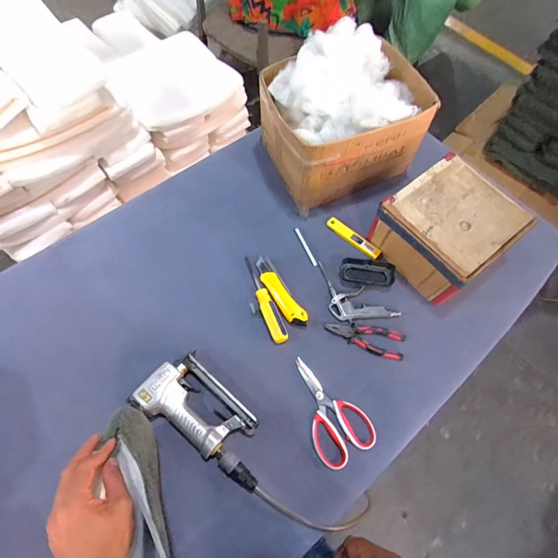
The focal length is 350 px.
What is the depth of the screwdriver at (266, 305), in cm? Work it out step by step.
Opposite edges: (245, 257), (283, 343)
Real size across the view ≈ 19.0 cm
Size in pixels = √((283 − 245)² + (343 − 257)²) = 94 px
Depth = focal length × real size / size in pixels = 350 × 19.0 / 94 = 70.7 cm
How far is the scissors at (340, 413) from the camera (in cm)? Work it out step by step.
Opposite edges: (297, 357), (365, 451)
Real size across the view ≈ 20.9 cm
Size in pixels = √((365 − 297)² + (451 − 357)²) = 116 px
Depth = focal length × real size / size in pixels = 350 × 20.9 / 116 = 63.1 cm
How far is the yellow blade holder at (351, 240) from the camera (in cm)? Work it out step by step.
Opposite edges: (328, 220), (379, 257)
Real size across the view ≈ 14.2 cm
Size in pixels = √((379 − 328)² + (257 − 220)²) = 63 px
Depth = focal length × real size / size in pixels = 350 × 14.2 / 63 = 78.9 cm
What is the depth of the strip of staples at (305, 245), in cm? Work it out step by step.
Opposite edges: (295, 228), (316, 266)
Real size across the view ≈ 9.7 cm
Size in pixels = √((316 − 295)² + (266 − 228)²) = 43 px
Depth = focal length × real size / size in pixels = 350 × 9.7 / 43 = 79.0 cm
